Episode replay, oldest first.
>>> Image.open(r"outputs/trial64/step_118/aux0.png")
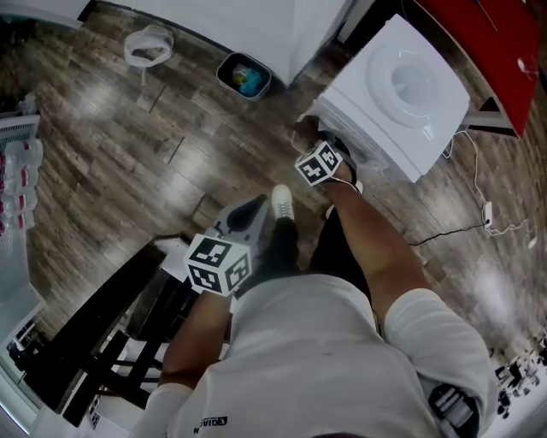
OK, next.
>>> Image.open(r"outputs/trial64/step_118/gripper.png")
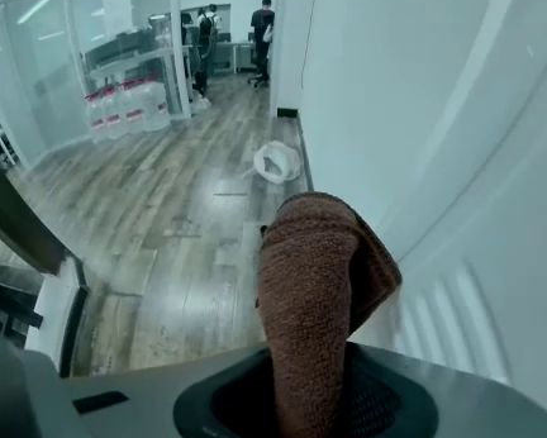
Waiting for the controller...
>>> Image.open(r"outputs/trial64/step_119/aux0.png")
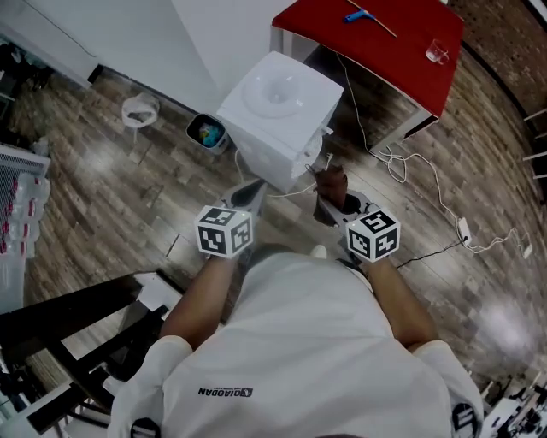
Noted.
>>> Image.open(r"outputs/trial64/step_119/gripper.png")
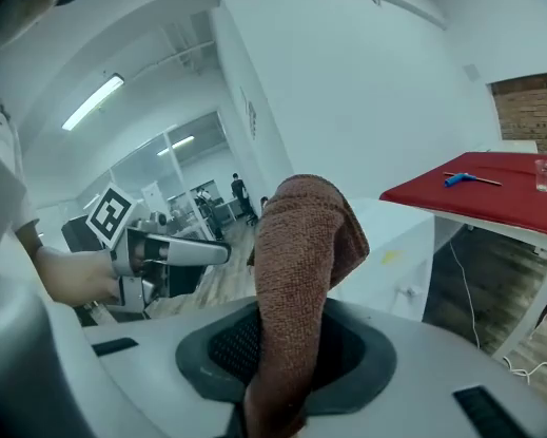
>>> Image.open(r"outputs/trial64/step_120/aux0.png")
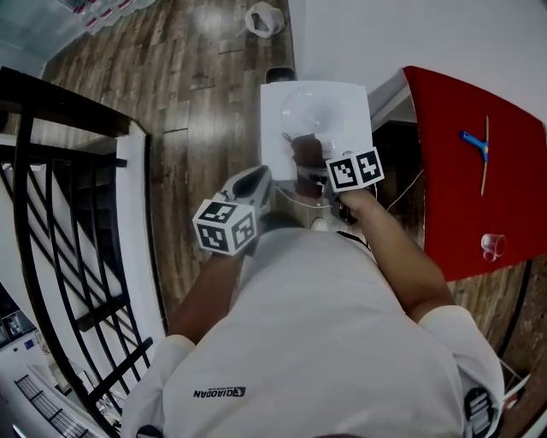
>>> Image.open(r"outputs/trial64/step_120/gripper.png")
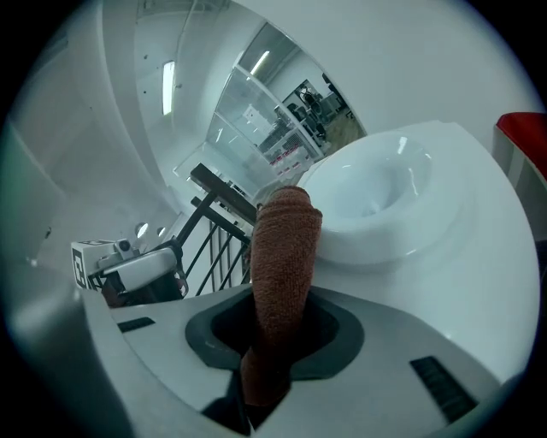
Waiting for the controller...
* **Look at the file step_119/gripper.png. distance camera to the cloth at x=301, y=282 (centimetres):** 7.3
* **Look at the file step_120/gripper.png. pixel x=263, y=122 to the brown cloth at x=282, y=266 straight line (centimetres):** 293.5
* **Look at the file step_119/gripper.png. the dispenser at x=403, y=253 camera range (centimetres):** 24.4
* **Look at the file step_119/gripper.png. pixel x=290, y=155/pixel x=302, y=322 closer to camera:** pixel x=302, y=322
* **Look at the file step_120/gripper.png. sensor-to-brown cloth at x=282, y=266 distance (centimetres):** 7.1
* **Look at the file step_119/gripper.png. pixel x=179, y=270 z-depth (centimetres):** 20.7
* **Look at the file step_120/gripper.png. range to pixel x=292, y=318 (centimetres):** 7.0
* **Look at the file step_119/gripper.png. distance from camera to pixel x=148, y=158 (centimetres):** 222.6
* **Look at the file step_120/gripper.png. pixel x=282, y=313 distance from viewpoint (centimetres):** 6.9
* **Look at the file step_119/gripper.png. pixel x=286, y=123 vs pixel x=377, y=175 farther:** pixel x=377, y=175
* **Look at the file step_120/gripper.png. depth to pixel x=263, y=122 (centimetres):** 221.7
